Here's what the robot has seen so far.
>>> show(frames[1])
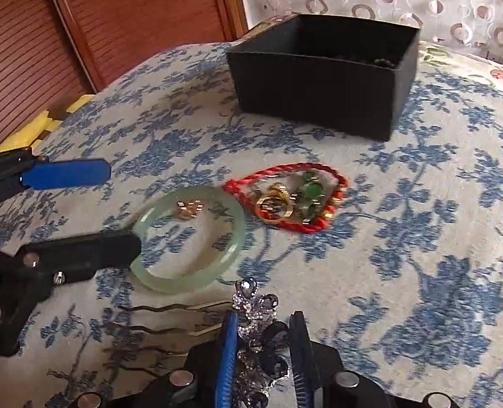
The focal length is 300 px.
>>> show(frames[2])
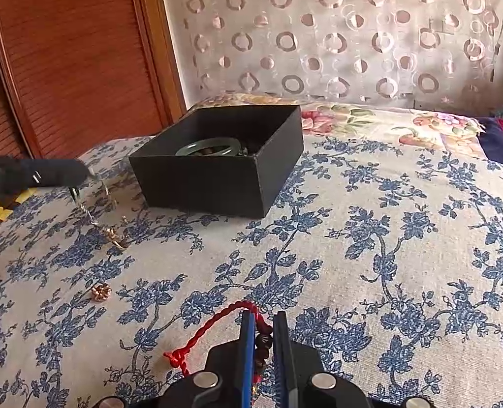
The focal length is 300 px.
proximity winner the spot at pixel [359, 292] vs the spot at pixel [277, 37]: the spot at pixel [359, 292]
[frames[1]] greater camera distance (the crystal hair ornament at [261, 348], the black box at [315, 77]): the black box
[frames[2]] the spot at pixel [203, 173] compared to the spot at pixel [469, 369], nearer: the spot at pixel [469, 369]
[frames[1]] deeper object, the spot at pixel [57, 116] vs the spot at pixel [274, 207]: the spot at pixel [57, 116]
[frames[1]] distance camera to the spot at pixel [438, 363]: 99 mm
